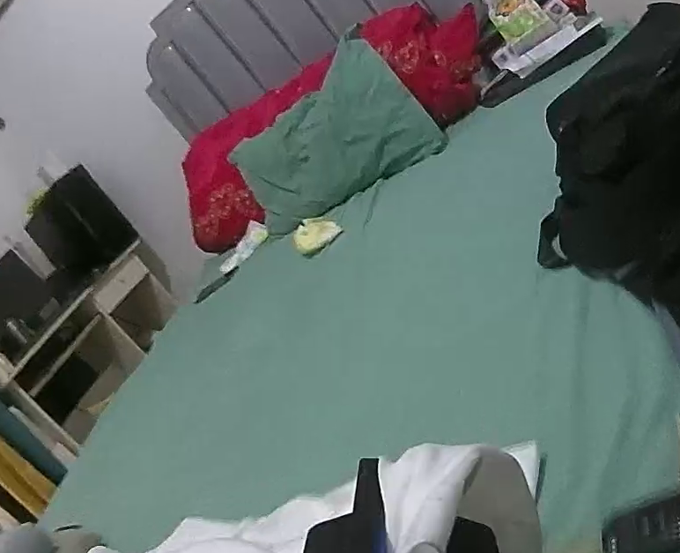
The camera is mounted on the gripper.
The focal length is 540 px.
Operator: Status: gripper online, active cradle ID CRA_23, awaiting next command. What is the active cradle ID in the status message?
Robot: CRA_23
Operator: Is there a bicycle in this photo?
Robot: No, there is no bicycle in view.
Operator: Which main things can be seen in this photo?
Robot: A bed, pillows, a black bag, white cloth, shelves
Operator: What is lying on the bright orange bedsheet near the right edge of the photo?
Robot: The sheet is green; a black bag lies there
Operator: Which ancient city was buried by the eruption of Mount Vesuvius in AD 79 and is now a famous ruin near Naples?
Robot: Pompeii
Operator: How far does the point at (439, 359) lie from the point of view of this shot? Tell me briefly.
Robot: In this image, the depth of the point at (439, 359) is roughly 0.52 m.
